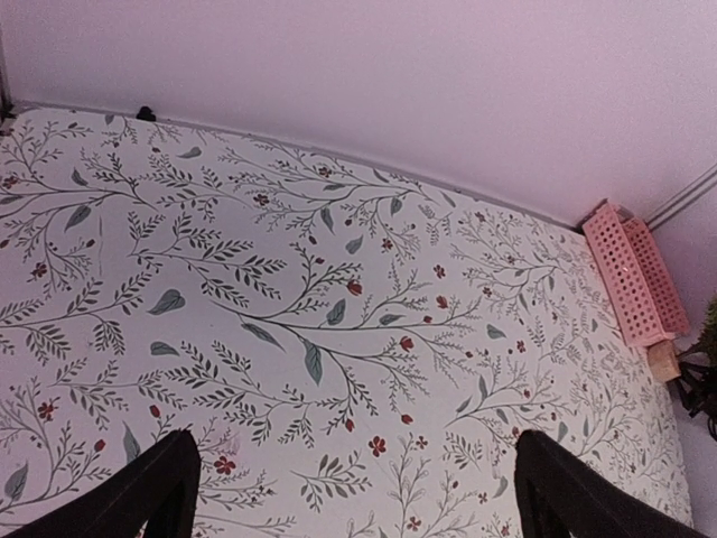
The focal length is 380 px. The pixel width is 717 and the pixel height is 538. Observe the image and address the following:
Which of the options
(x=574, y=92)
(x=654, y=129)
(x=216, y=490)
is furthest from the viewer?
(x=654, y=129)

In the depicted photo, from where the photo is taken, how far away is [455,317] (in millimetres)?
410

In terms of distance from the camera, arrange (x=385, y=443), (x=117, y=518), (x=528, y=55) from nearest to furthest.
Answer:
1. (x=117, y=518)
2. (x=385, y=443)
3. (x=528, y=55)

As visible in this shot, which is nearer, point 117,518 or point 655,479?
point 117,518

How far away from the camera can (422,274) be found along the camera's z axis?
0.420m

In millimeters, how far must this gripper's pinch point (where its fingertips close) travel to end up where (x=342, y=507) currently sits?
217

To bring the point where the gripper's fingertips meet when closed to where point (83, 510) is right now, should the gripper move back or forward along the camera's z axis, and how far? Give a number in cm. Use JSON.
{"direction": "back", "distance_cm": 4.3}

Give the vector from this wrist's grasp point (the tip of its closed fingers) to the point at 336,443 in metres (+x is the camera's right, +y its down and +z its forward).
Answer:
(-0.015, 0.093, 0.192)

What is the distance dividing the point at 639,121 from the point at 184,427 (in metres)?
0.697

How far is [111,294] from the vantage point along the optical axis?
26.2cm

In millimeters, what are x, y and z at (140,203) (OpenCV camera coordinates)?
(-197, -56, 310)

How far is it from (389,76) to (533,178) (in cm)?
31.8

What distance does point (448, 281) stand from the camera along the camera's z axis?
43.1cm

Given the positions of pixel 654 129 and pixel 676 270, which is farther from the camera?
pixel 676 270

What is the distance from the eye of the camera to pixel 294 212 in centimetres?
38.4

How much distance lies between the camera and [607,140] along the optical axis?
1.614ft

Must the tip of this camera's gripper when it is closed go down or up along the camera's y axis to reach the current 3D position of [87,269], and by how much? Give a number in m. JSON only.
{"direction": "up", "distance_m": 0.047}

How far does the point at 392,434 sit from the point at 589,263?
0.547 metres

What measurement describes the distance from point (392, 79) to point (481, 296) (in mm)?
274

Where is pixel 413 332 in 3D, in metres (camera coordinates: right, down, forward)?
(0.059, 0.068, 0.375)

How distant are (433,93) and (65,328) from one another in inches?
17.26

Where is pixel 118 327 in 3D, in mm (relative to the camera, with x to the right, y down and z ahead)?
(-182, 49, 252)

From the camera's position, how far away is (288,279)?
1.123 ft

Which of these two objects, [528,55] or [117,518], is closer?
[117,518]

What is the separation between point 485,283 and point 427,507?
10.88 inches

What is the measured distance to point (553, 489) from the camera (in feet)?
0.240

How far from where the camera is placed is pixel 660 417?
20.66 inches
